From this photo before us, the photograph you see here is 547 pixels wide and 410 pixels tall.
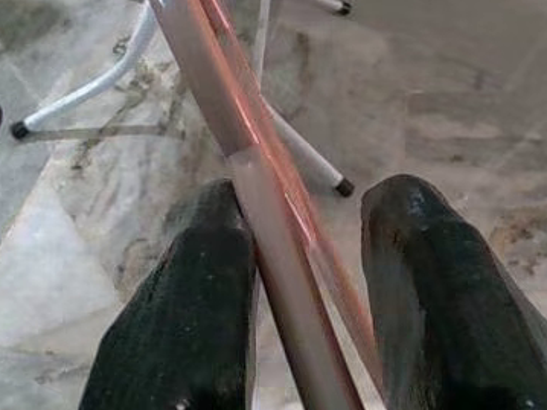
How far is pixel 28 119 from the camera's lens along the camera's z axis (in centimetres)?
109.6

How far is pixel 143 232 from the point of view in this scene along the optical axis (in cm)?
102.7

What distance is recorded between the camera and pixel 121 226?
3.377ft

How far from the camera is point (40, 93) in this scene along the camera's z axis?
1.186 metres

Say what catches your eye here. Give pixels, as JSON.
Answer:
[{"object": "hanger bar", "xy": [229, 116]}]

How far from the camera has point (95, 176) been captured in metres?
1.085

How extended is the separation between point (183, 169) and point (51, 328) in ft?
1.188

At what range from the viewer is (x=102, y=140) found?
44.76 inches

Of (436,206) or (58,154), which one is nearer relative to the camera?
(436,206)

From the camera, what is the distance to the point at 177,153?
1.140 metres

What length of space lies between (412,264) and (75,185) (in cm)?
106.0

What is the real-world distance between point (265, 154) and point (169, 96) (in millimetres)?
1173

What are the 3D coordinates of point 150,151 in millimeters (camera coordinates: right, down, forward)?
(-228, -99, 1135)

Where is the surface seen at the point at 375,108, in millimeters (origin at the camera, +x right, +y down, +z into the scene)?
(209, -199, 1281)

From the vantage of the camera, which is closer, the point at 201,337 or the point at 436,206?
the point at 201,337

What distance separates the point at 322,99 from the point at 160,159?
0.367 meters

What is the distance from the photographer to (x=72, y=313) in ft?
3.040

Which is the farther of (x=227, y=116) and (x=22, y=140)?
(x=22, y=140)
